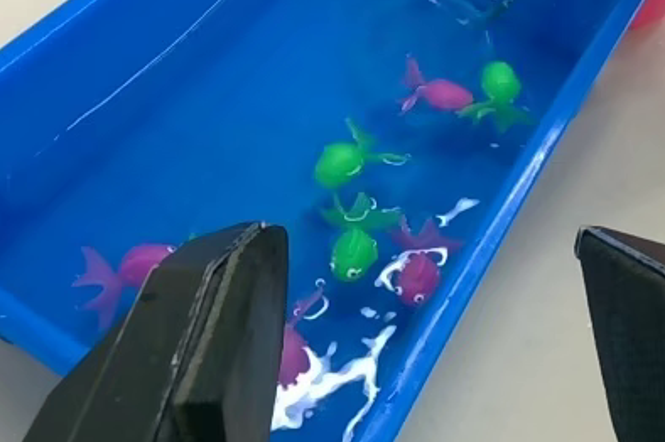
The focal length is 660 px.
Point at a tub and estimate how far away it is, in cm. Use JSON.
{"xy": [132, 107], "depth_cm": 28.6}
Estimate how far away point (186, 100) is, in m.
0.303
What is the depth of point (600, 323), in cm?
9.3
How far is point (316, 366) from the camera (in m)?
0.243
